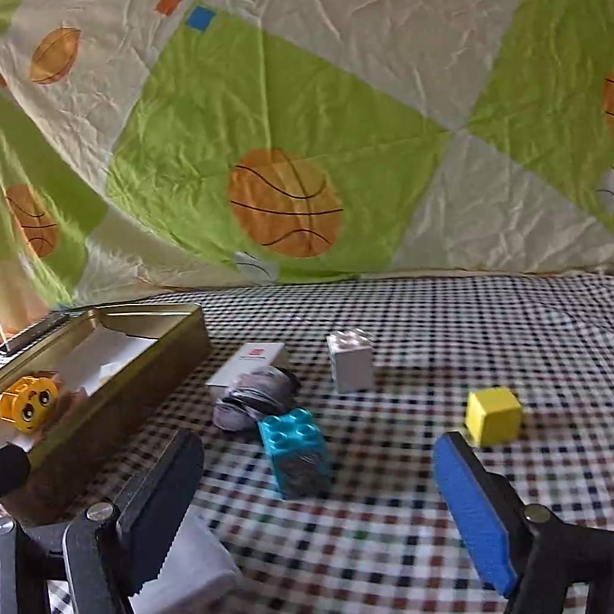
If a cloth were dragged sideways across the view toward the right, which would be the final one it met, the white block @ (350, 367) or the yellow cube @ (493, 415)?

The yellow cube.

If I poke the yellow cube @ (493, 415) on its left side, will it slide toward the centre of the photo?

No.

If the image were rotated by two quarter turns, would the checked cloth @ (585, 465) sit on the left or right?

Left.

